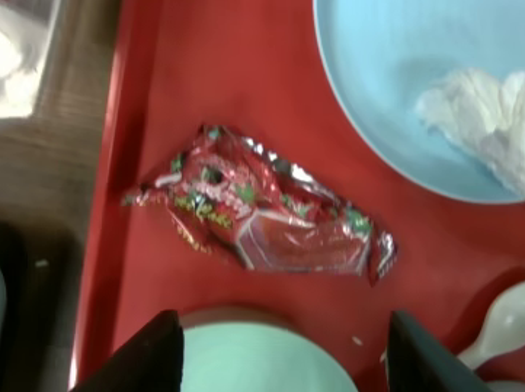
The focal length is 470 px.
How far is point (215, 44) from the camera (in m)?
0.22
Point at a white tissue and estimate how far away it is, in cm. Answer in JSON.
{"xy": [486, 113], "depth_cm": 20.5}
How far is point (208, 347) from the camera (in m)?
0.23
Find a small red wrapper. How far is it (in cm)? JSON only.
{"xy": [256, 215], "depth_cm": 20.8}
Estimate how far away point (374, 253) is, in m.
0.24
